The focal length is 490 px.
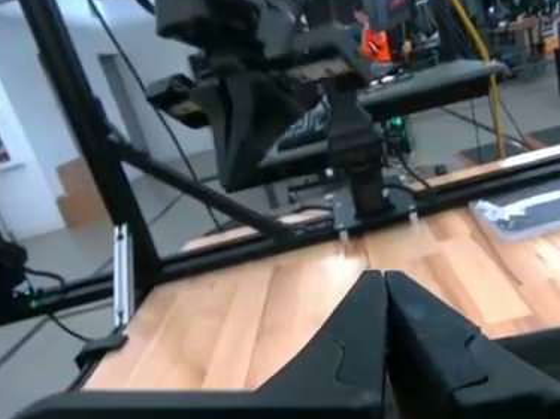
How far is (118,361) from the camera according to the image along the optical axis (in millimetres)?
581

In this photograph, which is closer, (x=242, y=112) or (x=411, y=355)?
(x=411, y=355)

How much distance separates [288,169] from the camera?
113.8 cm

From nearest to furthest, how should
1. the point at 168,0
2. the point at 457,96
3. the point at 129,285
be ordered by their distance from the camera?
the point at 168,0 → the point at 129,285 → the point at 457,96

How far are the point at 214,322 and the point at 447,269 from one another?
0.933ft

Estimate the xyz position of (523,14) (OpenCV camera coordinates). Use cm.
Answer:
(253.8, -204.7, 471.7)

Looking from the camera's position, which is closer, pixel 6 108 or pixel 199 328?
pixel 199 328

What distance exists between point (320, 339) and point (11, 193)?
5764 millimetres

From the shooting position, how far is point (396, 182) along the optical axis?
767mm

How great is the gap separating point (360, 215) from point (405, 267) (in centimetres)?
16.4

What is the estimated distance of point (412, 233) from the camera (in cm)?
66.2

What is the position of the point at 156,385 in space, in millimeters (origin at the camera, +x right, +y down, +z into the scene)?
(-123, 178, 505)

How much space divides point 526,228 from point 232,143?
1.309 feet

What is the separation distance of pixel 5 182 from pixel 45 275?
15.876 feet

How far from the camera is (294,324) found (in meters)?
0.530

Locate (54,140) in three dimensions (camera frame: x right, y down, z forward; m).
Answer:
(-2.296, -0.711, 5.280)

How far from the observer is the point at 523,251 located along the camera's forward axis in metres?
0.517

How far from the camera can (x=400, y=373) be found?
3.20 inches

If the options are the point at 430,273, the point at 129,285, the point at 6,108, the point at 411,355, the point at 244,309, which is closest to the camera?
the point at 411,355

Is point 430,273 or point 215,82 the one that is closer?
point 215,82

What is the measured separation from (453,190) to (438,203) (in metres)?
0.048

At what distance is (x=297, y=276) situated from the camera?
25.46 inches

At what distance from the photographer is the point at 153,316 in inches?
26.30
